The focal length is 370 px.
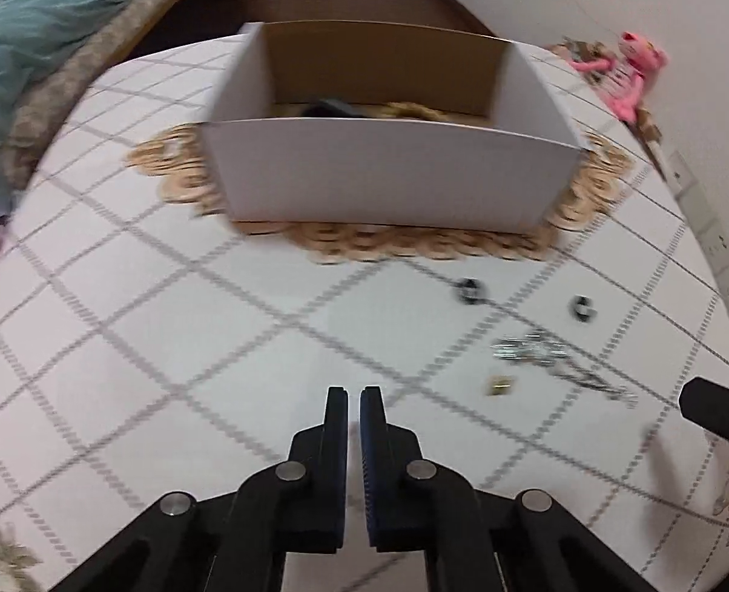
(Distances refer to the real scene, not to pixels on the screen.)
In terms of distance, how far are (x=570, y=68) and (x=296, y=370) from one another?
1.481 ft

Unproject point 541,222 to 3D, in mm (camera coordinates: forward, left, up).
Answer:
(193, -102, 42)

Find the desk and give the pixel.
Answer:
(154, 312)

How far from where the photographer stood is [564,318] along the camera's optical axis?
0.180 metres

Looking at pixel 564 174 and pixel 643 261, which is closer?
pixel 564 174

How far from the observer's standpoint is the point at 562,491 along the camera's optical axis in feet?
0.455

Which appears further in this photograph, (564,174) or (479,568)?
(564,174)

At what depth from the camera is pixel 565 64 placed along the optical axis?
1.105 ft

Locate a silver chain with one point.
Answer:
(554, 358)

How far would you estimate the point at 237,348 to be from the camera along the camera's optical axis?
163 millimetres

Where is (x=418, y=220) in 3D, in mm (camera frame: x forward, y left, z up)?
(195, -29, 40)

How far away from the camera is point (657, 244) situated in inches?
8.38

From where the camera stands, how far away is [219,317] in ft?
0.557

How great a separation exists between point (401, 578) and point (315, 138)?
187mm

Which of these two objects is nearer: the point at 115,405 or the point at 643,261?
the point at 115,405

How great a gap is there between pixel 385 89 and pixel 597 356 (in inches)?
8.70

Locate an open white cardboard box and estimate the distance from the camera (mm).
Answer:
(390,172), 163 mm

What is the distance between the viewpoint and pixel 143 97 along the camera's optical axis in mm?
260

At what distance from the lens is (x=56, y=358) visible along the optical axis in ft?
0.493

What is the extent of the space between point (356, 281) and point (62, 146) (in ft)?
0.979
